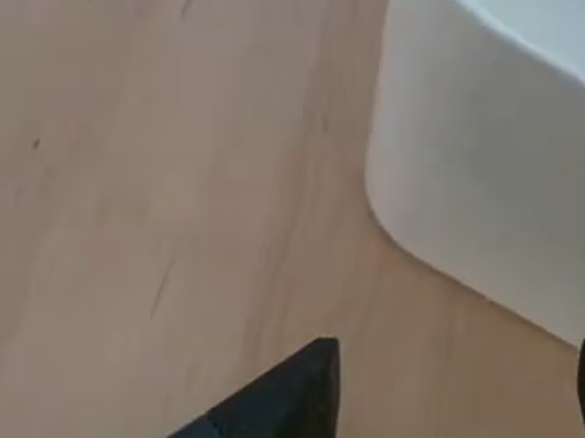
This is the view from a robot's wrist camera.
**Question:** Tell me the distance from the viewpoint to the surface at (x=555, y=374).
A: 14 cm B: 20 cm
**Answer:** A

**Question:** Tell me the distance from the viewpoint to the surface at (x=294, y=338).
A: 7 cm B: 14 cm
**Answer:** B

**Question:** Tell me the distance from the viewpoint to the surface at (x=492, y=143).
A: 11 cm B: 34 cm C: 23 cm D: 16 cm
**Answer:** A

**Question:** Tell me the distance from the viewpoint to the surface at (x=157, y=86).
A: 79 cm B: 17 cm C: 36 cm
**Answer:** B

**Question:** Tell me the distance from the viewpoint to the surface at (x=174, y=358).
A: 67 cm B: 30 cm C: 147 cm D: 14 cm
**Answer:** D

